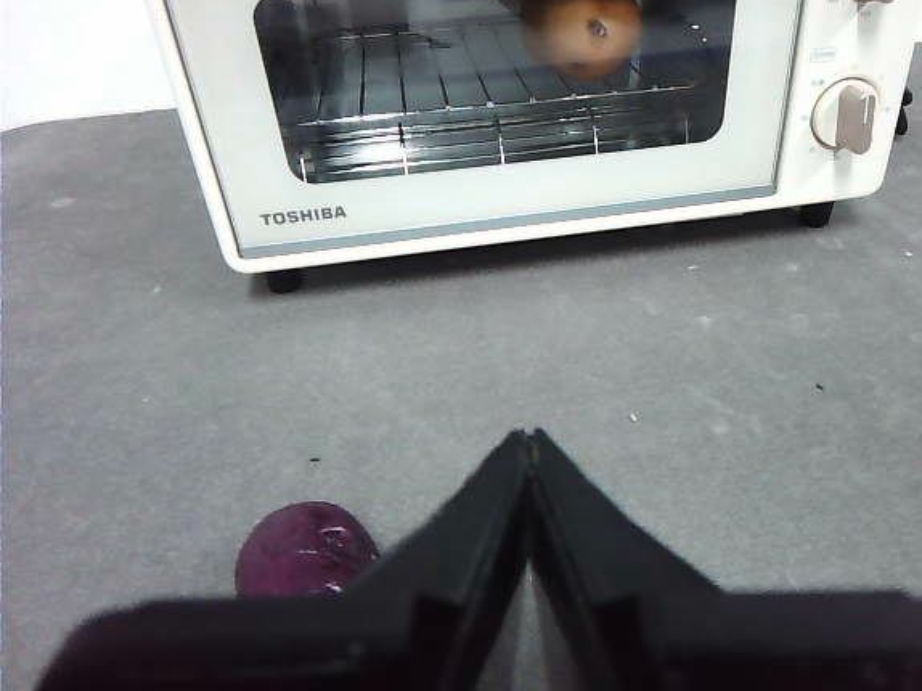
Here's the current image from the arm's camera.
[request] The potato at 582,23: left or right of the hand?
[reply] Right.
[request] What forward advance puts the fingertips level with the oven at 530,192?
[reply] 11.0 inches.
[request] Along the gripper's pointing direction, how far is the fingertip plane from the potato at 582,23?
[reply] 10.4 inches.
